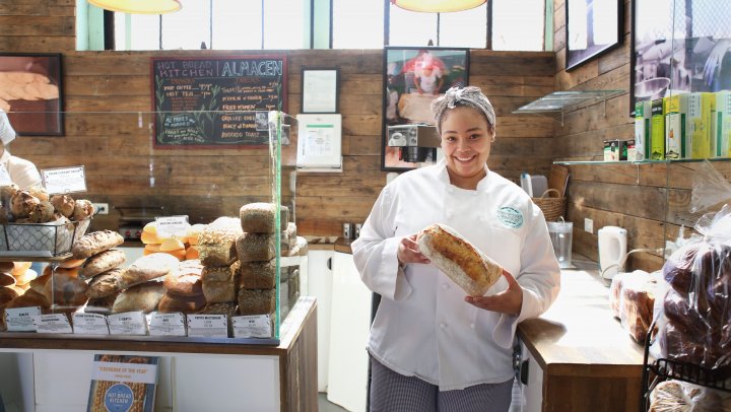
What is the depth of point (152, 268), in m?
1.46
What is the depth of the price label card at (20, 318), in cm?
150.5
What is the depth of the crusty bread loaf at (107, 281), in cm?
146.9
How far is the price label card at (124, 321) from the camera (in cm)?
146.2
